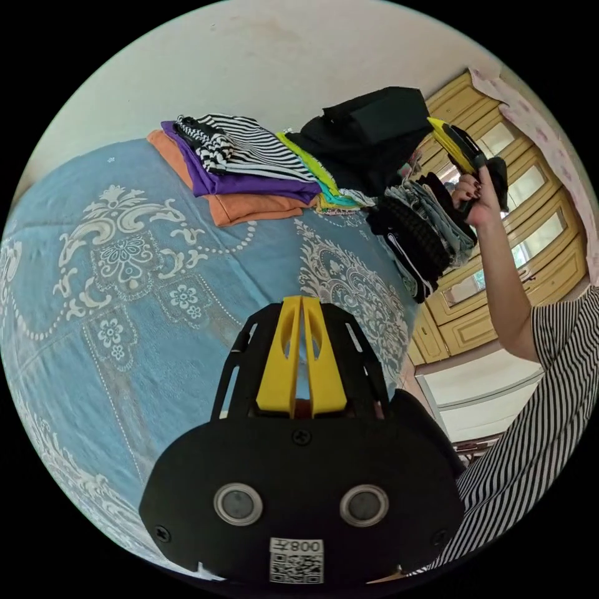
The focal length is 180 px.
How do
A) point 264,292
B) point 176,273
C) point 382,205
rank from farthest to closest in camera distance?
point 382,205, point 264,292, point 176,273

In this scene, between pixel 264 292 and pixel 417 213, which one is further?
pixel 417 213

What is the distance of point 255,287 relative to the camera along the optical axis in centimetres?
28.3

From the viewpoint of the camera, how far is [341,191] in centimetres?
44.8

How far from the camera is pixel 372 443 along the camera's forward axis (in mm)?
44

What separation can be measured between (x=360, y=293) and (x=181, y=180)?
1.729 ft

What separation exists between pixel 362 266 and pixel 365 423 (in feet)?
1.740

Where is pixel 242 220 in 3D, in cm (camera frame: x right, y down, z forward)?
(-12.2, -17.3, 32.2)

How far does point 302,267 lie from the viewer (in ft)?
1.208

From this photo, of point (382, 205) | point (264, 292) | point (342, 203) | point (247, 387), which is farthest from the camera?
point (382, 205)

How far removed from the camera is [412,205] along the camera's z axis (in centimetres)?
57.3

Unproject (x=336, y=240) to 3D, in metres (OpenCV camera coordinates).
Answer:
(0.105, -0.196, 0.505)

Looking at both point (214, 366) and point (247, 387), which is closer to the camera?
point (247, 387)

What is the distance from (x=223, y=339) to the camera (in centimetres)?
22.1

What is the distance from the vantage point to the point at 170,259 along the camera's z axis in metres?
0.220

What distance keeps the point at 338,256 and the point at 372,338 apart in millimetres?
236

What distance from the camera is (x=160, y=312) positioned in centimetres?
18.5

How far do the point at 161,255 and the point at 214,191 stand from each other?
0.135 m

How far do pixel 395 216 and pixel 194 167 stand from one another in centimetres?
74.0

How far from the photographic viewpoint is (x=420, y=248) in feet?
1.956

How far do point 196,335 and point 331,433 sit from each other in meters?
0.214

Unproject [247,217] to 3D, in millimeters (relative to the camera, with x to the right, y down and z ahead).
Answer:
(-112, -180, 324)

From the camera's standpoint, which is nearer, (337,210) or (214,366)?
(214,366)
